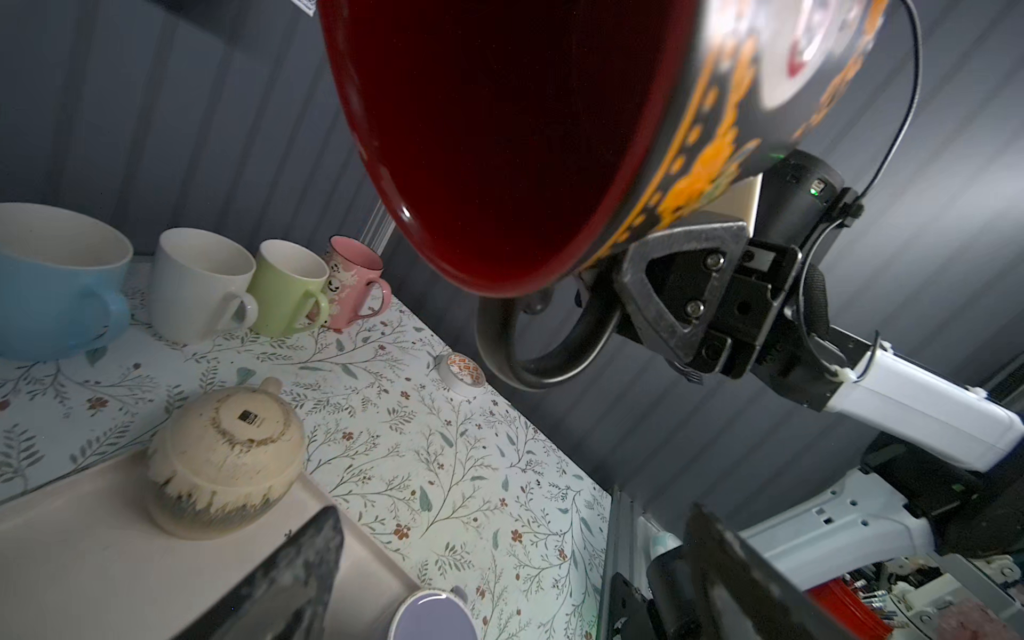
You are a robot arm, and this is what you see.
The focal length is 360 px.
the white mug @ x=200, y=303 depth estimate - 375 mm
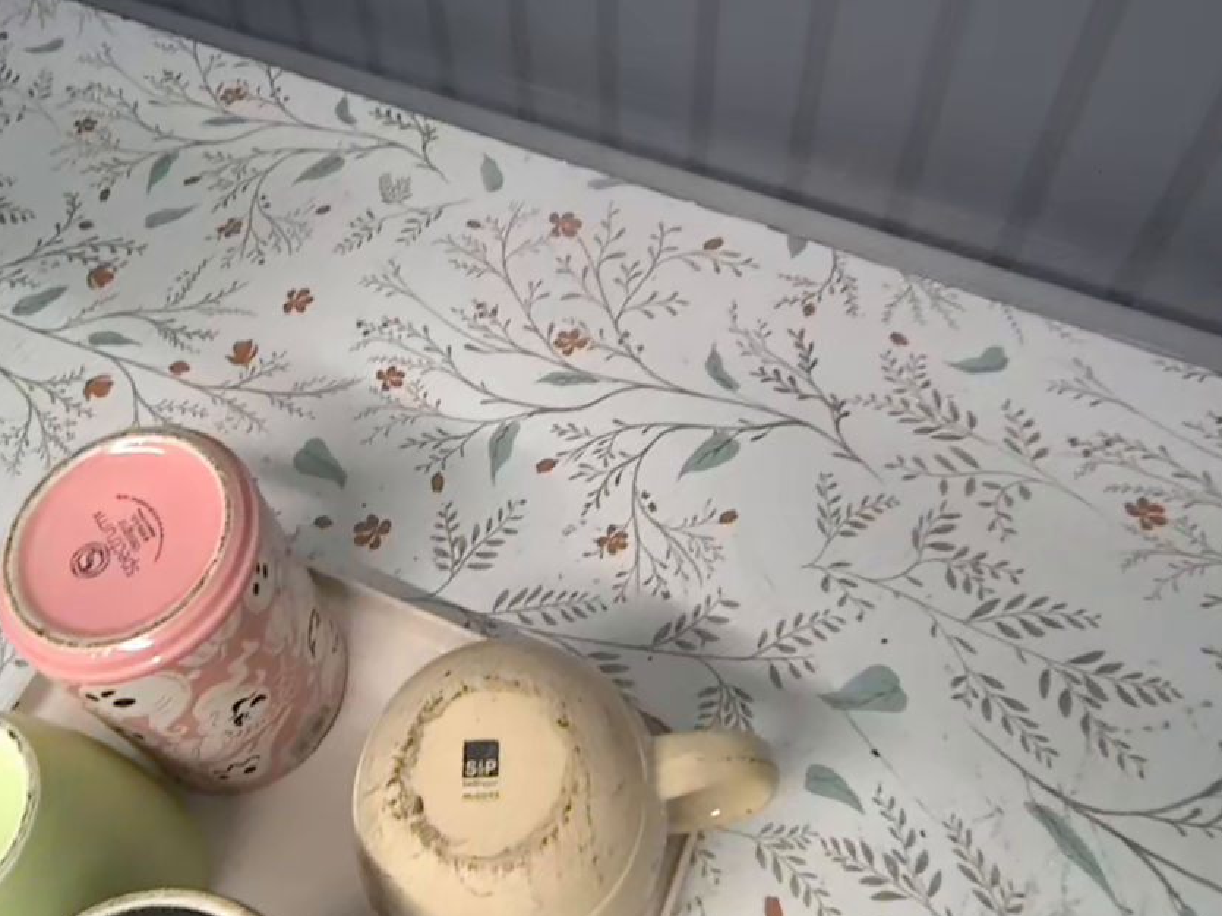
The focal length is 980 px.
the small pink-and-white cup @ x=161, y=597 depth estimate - 293 mm
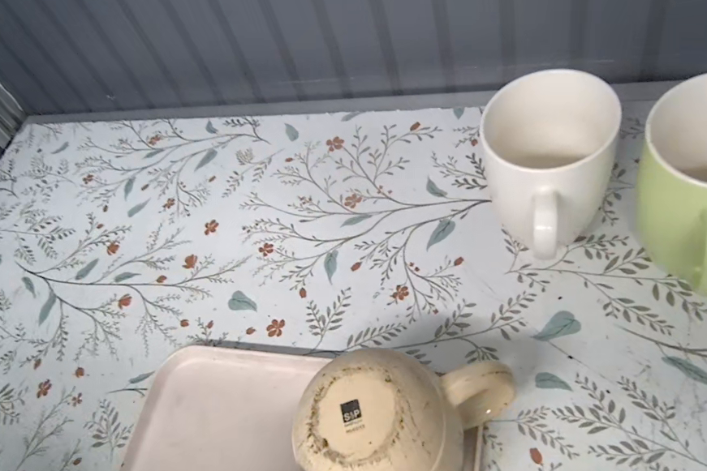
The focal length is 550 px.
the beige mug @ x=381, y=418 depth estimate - 289 mm
